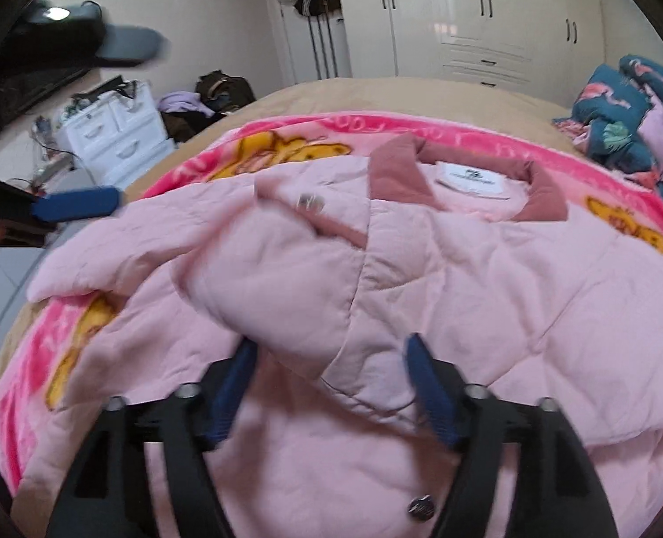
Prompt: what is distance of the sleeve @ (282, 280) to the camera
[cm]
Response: approx. 11.3 cm

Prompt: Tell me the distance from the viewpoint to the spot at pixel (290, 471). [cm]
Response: approx. 10.6 cm

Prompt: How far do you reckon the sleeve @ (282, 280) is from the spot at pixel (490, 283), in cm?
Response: approx. 11.4 cm

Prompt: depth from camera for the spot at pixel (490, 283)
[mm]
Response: approx. 135 mm

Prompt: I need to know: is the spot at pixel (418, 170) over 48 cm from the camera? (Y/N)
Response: N

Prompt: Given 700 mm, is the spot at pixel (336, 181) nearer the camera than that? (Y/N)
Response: Y

